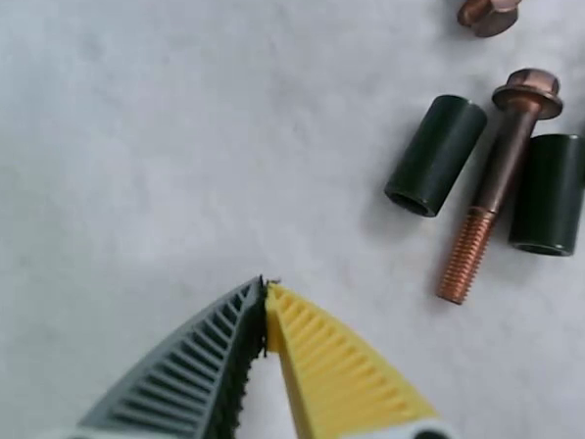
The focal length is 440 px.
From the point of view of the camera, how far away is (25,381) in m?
0.141

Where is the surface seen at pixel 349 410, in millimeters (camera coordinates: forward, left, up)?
(85, -11, -37)

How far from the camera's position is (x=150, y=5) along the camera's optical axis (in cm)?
16.0

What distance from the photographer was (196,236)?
0.146m

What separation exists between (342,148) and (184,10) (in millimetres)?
76

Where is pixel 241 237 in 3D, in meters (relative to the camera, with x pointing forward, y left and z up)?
(0.146, 0.017, -0.006)

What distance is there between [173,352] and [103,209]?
72 millimetres

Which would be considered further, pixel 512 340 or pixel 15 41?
pixel 15 41

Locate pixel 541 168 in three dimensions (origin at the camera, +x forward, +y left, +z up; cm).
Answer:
(13.2, -7.4, 1.5)

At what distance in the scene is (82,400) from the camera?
140 millimetres

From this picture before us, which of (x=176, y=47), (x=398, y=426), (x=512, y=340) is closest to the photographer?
(x=398, y=426)

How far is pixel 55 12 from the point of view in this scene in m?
0.162

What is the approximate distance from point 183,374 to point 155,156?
84 mm

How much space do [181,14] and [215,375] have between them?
0.127 meters

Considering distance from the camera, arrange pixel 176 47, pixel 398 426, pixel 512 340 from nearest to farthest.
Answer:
1. pixel 398 426
2. pixel 512 340
3. pixel 176 47

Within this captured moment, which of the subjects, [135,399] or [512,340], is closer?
[135,399]

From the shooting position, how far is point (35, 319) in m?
0.144

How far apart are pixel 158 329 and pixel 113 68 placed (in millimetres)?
92

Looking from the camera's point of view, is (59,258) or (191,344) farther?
(59,258)

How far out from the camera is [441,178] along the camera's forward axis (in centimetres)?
13.2

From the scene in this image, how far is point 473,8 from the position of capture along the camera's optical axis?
0.143 meters

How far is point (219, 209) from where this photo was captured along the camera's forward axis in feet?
0.484

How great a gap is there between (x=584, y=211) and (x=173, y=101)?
14.1cm
